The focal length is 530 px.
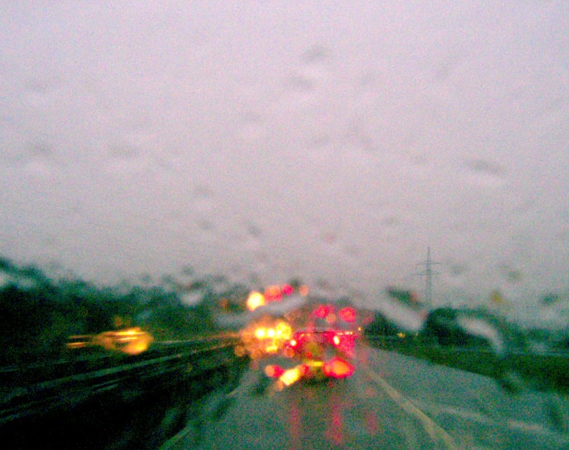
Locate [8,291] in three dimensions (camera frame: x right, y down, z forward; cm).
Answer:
(-1578, 387, 3084)

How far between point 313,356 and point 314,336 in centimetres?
49

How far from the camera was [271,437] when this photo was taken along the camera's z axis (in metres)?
6.83

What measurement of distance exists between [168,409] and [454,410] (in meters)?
4.94

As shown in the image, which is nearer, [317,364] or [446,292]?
[317,364]

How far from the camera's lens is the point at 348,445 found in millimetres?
6297

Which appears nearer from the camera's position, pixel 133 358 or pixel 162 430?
pixel 162 430

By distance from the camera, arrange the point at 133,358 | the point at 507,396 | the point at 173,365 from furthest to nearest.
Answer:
the point at 507,396, the point at 173,365, the point at 133,358

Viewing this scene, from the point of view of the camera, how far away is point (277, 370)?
12.6 meters

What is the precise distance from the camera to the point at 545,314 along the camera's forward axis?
53.4ft

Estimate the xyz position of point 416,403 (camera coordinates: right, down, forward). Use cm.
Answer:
(245, 324, 927)

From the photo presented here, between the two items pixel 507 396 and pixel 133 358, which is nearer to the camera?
pixel 133 358

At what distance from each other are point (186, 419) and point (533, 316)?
12.6m

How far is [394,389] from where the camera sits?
11.5 metres

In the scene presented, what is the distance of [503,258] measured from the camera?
55.7 ft

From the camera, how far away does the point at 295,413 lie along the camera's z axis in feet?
40.1

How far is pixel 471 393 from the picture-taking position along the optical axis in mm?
16450

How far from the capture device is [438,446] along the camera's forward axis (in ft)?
20.6

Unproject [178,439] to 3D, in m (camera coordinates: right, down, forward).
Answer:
(-1.44, 2.86, 6.84)

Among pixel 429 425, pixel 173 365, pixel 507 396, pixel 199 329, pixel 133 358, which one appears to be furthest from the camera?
pixel 199 329

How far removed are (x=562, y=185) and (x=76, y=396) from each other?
13.3m

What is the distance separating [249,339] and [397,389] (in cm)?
1380

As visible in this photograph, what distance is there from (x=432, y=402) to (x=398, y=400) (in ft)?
2.63
